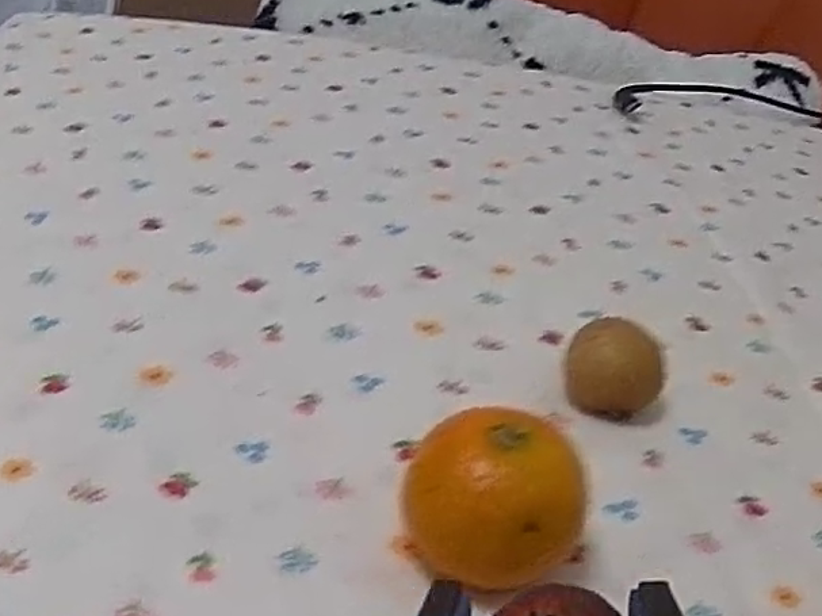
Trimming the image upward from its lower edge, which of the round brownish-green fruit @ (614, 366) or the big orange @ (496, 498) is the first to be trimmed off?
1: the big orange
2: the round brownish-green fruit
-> 1
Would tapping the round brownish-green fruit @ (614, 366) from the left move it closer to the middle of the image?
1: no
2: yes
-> 1
